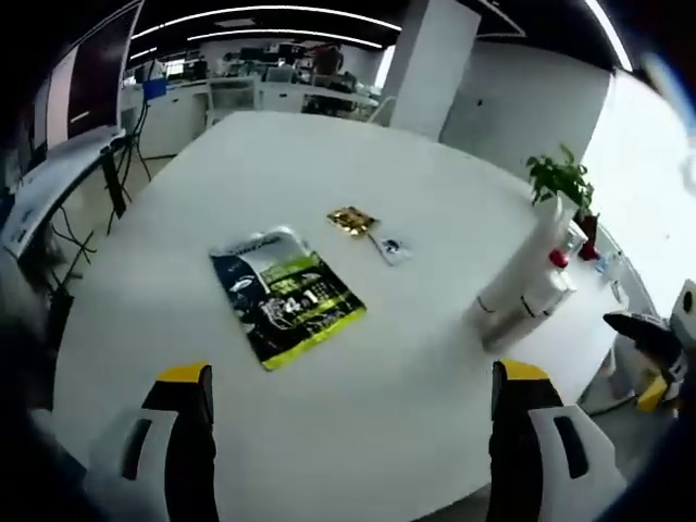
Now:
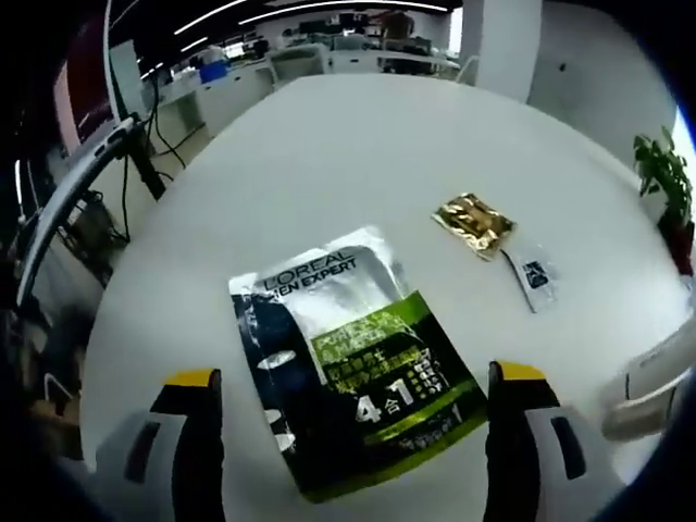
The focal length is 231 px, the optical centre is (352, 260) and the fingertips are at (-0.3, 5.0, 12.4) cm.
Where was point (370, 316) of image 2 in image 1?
[290, 262]
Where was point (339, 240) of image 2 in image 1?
[270, 229]
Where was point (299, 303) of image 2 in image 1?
[250, 257]
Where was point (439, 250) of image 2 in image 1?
[328, 235]
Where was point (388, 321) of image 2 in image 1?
[300, 264]
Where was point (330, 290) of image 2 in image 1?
[266, 251]
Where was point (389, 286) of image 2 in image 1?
[300, 250]
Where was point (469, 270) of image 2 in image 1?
[345, 244]
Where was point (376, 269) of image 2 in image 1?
[292, 242]
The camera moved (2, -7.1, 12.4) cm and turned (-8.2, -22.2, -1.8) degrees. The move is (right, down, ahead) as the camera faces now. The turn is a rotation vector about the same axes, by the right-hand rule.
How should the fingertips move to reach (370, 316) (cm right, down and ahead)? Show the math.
In image 1: (290, 262)
Lens distortion: small
Corrected for the turn = (290, 262) rotated by (8.2, 22.2, 1.8) degrees = (382, 228)
Disparity in y = 228 - 316 = -88 px
Pixels from centre = 228 - 260 = -32 px
Depth = (focal length · move down - pixels from centre · move ahead) / disparity = (231 · (-7.1) - (-32) · 12.4) / (-88) = (-1640.1 - (-396.8)) / (-88) = -1243.3 / (-88) = 14.1 cm
Right of the camera = (x - centre x) · depth / focal length = (370 - 352) · 14.1 / 231 = 1.1 cm
Down from the camera = (y - centre y) · depth / focal length = (316 - 260) · 14.1 / 231 = 3.4 cm
From the fingertips = (right, down, depth) - fingertips = (1.1, 3.4, 14.1) - (-0.3, 5.0, 12.4) = (1.4, -1.6, 1.7) cm
Would closing now pinch that exact spot? no
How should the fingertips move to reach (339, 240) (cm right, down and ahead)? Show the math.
In image 1: (270, 229)
Lens distortion: too large to triangulate
Depth ≈ 17.6 cm
Right of the camera = (x - centre x) · depth / focal length = (339 - 352) · 17.6 / 231 = -1.0 cm
Down from the camera = (y - centre y) · depth / focal length = (240 - 260) · 17.6 / 231 = -1.5 cm
From the fingertips = (right, down, depth) - fingertips = (-1.0, -1.5, 17.6) - (-0.3, 5.0, 12.4) = (-0.7, -6.5, 5.2) cm
Would closing now pinch that exact spot? no
